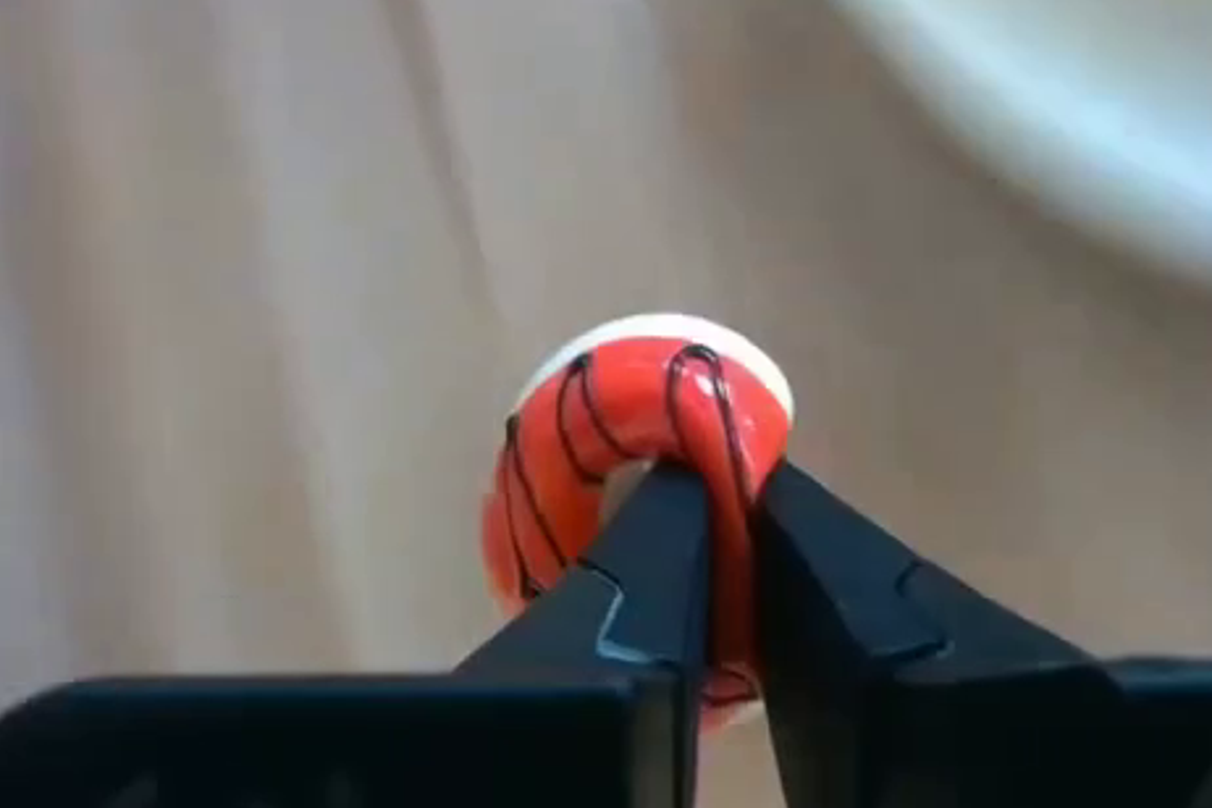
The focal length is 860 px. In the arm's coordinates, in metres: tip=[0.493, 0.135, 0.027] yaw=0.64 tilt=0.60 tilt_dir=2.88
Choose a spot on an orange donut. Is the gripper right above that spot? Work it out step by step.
Orange donut: at (636, 449)
Where the gripper would land: (786, 494)
Offset right in the image ≈ -0.007 m
Offset up in the image ≈ 0.007 m
Image right, in the arm's axes = (cos(yaw), sin(yaw)) = (cos(0.64), sin(0.64)) = (0.802, 0.597)
Image up, in the arm's axes = (-sin(yaw), cos(yaw)) = (-0.597, 0.802)
Move = offset right × image right + offset up × image up = -0.007 × (0.802, 0.597) + 0.007 × (-0.597, 0.802) = (-0.010, 0.001) m
Target = tip + move = (0.493, 0.135) + (-0.010, 0.001) = (0.483, 0.136) m
Length of the move = √((-0.010)² + 0.001²) = 0.010 m
Lined up (within 0.02 m)? 0.010 < 0.02, so yes
